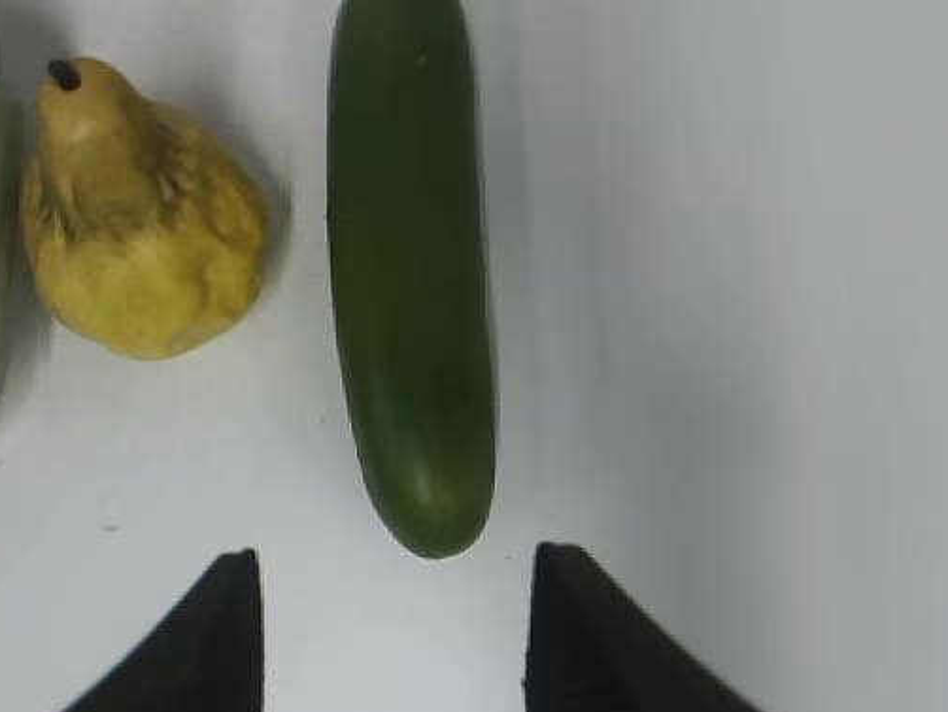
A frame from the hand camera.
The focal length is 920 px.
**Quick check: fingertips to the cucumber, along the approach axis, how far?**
15.2 centimeters

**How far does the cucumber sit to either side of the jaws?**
0.7 centimeters right

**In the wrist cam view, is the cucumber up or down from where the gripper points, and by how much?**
0.6 centimeters up

